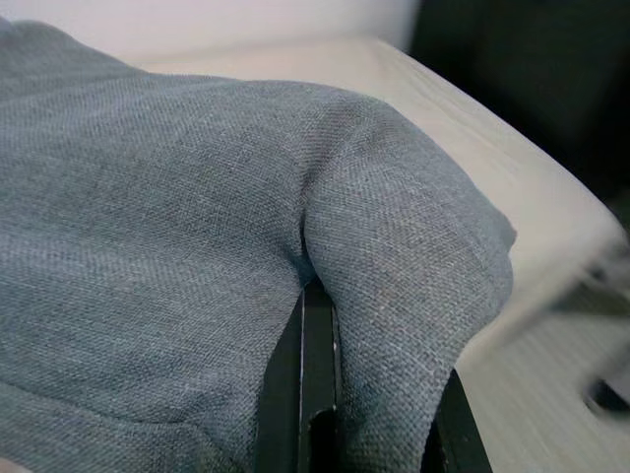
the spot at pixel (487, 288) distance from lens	8.2 centimetres
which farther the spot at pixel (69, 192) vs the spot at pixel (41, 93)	the spot at pixel (41, 93)
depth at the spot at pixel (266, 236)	10.4 centimetres
